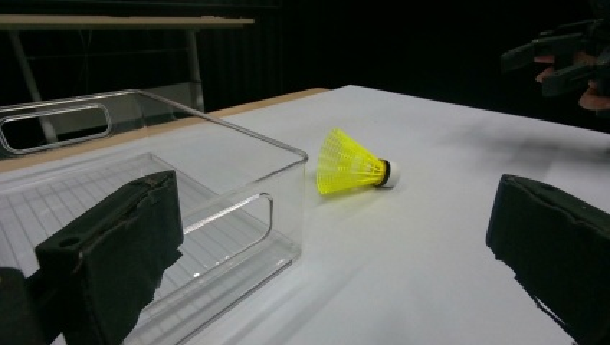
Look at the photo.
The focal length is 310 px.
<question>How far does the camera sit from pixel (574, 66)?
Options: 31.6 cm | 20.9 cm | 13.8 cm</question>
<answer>31.6 cm</answer>
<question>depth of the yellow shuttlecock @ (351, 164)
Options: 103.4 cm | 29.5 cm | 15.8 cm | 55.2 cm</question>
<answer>29.5 cm</answer>
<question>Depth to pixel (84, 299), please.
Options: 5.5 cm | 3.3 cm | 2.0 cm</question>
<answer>5.5 cm</answer>
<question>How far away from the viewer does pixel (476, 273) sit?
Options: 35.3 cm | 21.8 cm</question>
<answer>21.8 cm</answer>
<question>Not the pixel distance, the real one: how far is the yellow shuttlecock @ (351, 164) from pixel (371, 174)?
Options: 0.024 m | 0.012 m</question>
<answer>0.024 m</answer>
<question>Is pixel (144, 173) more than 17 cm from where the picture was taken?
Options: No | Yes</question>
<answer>Yes</answer>
